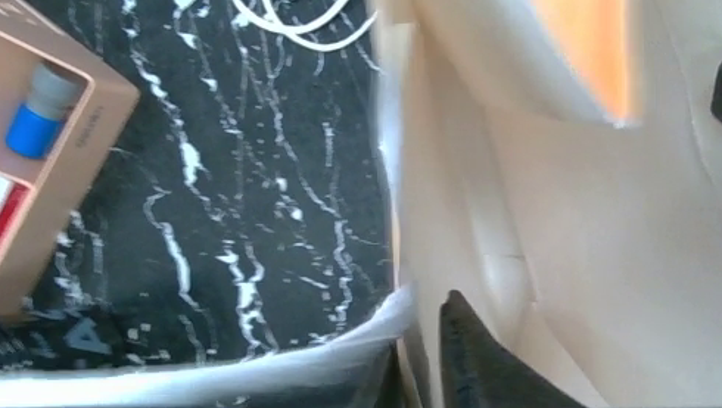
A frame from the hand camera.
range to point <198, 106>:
437 mm
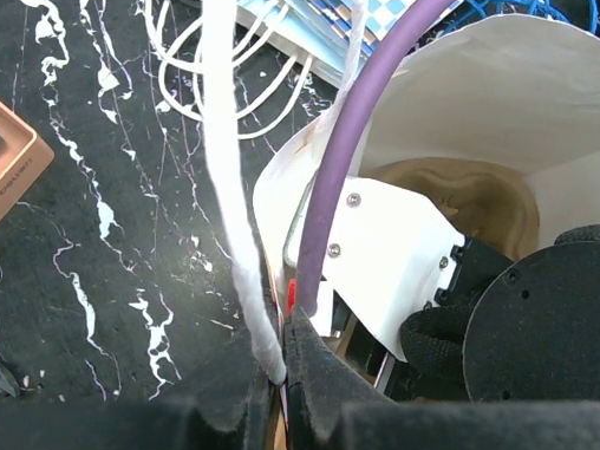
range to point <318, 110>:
424 mm
